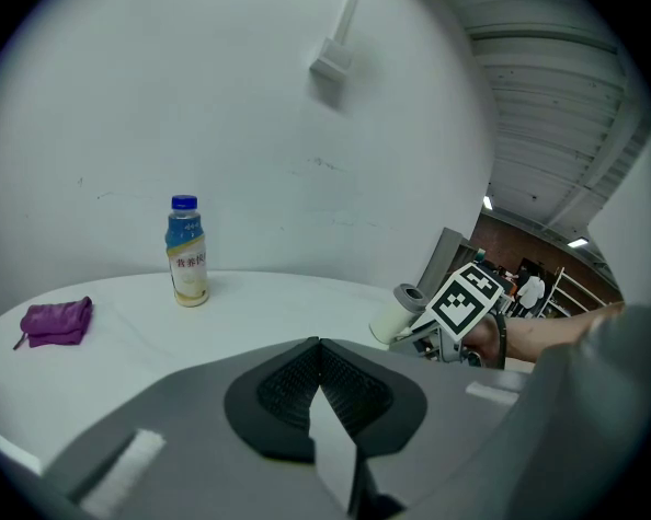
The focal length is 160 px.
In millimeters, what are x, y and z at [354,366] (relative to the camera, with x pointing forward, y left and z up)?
(74, -15, -53)

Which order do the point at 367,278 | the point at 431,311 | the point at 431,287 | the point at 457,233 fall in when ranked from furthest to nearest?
1. the point at 431,287
2. the point at 457,233
3. the point at 367,278
4. the point at 431,311

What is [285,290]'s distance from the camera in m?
0.402

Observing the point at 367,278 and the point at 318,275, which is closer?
the point at 318,275

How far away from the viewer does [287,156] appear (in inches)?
13.77

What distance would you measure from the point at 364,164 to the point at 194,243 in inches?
19.36

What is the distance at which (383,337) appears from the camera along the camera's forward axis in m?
0.318

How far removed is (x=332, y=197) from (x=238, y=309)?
380 mm

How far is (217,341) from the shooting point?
22.3cm

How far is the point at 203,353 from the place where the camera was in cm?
19.6

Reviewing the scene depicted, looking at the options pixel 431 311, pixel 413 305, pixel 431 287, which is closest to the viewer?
pixel 431 311

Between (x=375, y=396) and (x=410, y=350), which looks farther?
(x=410, y=350)

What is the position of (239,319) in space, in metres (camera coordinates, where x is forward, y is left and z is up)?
(0.278, 0.161, -0.112)

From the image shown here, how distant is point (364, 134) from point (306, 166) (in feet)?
0.712

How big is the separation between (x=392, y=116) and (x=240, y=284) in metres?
0.694

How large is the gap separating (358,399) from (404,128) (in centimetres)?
73.1

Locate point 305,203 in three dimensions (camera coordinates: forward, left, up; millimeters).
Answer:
(429, 54, 154)

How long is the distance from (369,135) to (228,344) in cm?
62.8

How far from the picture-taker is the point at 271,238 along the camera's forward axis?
425 mm

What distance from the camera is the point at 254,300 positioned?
1.099 ft

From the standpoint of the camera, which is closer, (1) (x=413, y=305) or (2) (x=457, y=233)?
(1) (x=413, y=305)

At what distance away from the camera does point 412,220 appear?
0.734 meters

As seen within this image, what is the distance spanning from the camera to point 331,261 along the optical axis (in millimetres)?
573
